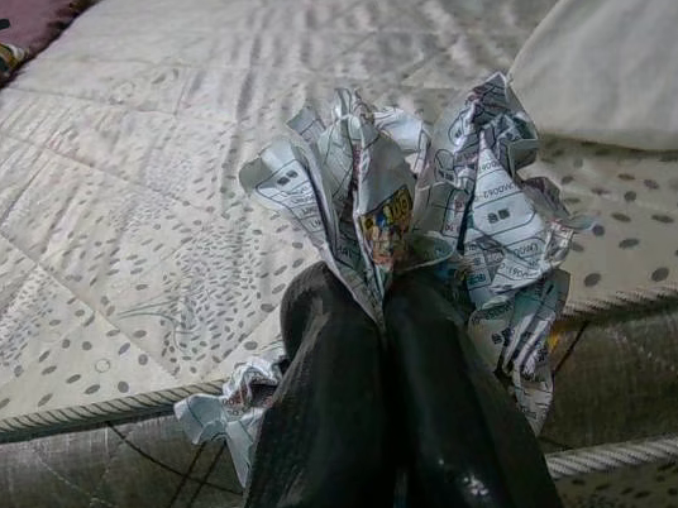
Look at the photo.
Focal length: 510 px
Give the depth of pixel (46, 296) relative to the camera. In cm, please. -> 33.0 centimeters
how far away is pixel (631, 106) from the camera in this shot
In cm, please. -> 26.3 centimeters
Give me the direct distance from pixel (380, 48) to pixel (46, 296). In cm, please. -> 35.9 centimeters
What distance is pixel (123, 76) from the camera at, in cm? -> 67.0 centimeters
